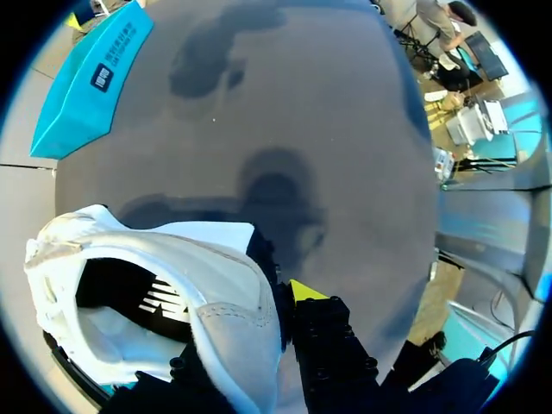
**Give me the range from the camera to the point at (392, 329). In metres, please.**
0.263 m

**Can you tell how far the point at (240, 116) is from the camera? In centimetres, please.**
23.2 cm

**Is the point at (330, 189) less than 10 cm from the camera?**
No

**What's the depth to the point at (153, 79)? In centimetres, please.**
22.1 cm

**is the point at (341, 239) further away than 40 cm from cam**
No

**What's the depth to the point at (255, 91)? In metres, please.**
0.229 m

